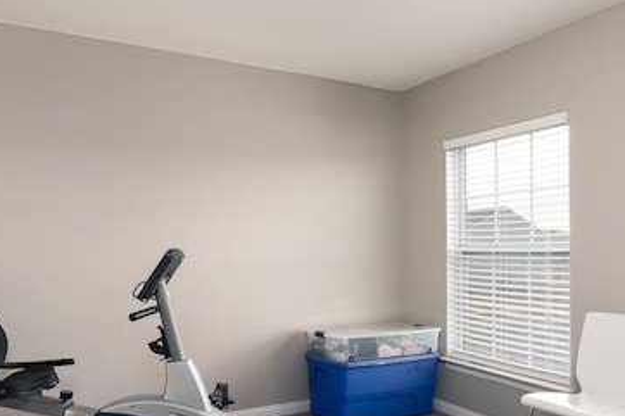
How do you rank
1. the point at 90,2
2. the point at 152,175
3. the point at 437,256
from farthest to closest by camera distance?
1. the point at 437,256
2. the point at 152,175
3. the point at 90,2

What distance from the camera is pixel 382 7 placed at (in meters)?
3.04

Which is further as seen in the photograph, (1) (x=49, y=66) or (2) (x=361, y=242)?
(2) (x=361, y=242)

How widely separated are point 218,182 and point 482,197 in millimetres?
1919

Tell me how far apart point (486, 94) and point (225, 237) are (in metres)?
2.10

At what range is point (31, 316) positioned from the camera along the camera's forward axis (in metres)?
2.89

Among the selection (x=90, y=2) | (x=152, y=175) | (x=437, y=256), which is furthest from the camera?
(x=437, y=256)

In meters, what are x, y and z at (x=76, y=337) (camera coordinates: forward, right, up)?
(3.02, -1.47, -0.81)

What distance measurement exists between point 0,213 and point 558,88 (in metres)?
3.44

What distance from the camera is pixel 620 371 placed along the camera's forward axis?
9.01ft

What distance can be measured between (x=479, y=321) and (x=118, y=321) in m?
2.56

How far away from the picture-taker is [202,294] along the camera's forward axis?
3492 millimetres

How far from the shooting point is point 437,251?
4.14 m

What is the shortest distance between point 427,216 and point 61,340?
2.88m

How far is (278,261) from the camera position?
151 inches

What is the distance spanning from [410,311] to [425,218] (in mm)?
793

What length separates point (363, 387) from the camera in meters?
3.56

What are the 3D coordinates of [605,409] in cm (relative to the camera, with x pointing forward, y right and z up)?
(252, 139, -98)

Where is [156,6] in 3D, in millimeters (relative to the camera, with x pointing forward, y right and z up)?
(2889, -881, 1121)

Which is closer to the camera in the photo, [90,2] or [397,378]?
[90,2]

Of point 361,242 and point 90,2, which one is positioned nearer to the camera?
point 90,2

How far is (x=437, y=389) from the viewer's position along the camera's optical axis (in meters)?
4.03

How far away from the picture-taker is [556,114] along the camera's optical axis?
334 cm
